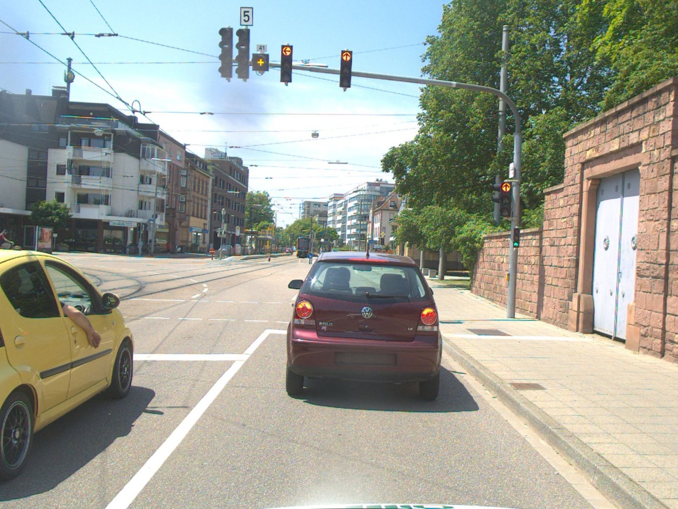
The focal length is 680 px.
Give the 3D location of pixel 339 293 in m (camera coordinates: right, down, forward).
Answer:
(0.00, 0.38, 7.02)

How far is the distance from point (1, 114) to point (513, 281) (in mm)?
63949

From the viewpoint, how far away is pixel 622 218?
12.1 metres

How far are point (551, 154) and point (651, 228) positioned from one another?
1147 cm

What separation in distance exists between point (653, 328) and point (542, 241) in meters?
6.39

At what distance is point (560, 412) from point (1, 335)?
4.59 meters

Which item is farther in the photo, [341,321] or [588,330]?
[588,330]

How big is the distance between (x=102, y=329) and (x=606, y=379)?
5438 mm

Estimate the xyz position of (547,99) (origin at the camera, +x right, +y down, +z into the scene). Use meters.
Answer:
(7.71, -5.43, 24.97)

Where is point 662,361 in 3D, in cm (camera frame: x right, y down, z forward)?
(450, 141, 937)

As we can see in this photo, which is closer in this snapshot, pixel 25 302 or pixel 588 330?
pixel 25 302

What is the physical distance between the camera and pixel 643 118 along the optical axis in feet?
35.3

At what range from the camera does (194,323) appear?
13362 millimetres

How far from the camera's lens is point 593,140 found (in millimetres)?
12945

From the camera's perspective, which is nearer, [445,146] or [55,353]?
[55,353]

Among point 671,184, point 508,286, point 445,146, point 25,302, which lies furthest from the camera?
point 445,146

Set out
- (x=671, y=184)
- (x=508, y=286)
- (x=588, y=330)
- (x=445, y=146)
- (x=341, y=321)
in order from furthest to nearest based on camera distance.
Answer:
(x=445, y=146) > (x=508, y=286) > (x=588, y=330) > (x=671, y=184) > (x=341, y=321)

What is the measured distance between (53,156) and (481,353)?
234 feet

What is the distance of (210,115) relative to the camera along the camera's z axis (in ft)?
74.6

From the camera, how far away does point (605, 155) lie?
1250cm

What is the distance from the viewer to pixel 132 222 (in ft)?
239

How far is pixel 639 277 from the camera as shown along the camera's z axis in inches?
420

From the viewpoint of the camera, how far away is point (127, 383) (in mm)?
6824
